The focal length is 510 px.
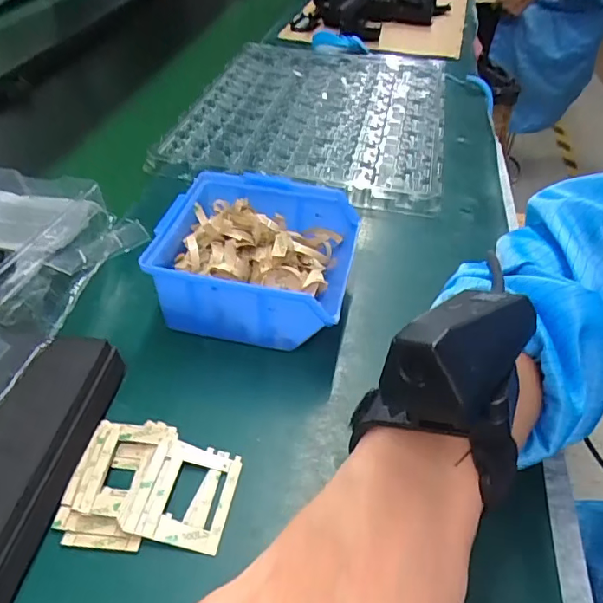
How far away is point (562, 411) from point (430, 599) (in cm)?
9.6

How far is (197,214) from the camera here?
37.2cm

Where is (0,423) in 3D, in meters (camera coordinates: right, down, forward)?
(-0.165, 0.067, 0.279)

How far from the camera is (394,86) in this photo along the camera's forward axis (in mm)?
700

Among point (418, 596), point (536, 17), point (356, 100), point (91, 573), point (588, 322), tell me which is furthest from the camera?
point (536, 17)

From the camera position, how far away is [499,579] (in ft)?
0.841

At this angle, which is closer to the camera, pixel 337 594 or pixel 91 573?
pixel 337 594

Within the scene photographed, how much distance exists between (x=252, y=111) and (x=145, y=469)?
0.463 metres

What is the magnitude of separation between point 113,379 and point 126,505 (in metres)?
0.083

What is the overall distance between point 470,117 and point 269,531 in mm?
561

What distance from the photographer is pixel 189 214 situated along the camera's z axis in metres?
0.375

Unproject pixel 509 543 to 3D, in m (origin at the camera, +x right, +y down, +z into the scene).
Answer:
(0.109, 0.127, 0.266)

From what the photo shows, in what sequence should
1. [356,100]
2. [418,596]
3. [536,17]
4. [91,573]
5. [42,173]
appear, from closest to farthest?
[418,596], [91,573], [356,100], [42,173], [536,17]

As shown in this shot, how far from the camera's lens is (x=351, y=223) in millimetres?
399

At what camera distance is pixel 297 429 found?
31.3 cm

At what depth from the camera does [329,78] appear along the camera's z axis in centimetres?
69.2

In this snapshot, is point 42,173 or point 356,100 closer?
point 356,100

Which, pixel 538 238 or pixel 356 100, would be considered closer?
pixel 538 238

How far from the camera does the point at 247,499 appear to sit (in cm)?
28.1

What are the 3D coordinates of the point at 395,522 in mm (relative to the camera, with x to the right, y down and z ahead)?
(33, 78, 180)

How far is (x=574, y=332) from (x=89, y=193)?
35.0 centimetres

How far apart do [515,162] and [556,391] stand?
2.155 m

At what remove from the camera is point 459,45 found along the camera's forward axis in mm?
1275
